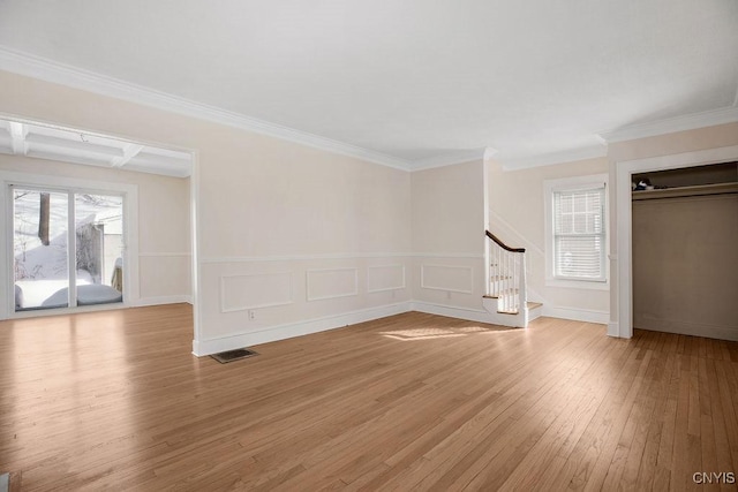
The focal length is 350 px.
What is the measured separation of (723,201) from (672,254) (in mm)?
809

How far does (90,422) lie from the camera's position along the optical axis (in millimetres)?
2365

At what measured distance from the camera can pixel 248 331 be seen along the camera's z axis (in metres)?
4.11

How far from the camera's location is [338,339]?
4.43 m

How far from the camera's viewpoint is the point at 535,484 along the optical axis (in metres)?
1.73

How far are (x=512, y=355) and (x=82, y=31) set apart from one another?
15.2ft

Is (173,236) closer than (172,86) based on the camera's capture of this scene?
No

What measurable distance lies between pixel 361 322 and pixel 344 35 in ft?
13.1

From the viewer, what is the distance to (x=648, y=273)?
4.80 m

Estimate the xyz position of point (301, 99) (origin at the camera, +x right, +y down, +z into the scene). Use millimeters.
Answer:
(-689, -1495, 3525)

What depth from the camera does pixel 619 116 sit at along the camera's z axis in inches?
157

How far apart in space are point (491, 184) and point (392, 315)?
9.63ft

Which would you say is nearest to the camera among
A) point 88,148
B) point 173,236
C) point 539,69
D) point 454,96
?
point 539,69

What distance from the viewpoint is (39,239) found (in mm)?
6062

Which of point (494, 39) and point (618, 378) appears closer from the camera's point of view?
point (494, 39)

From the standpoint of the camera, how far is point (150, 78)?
3076mm

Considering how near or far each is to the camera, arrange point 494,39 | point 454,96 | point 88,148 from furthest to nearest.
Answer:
point 88,148 > point 454,96 > point 494,39

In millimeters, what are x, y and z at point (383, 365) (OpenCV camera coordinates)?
(144, 1195, 3441)

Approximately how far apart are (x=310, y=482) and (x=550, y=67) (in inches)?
136

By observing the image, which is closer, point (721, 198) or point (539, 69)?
point (539, 69)

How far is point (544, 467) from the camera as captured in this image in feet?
6.11

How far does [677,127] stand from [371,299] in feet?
14.9

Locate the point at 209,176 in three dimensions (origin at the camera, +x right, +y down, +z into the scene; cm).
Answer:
(-176, -76, 381)
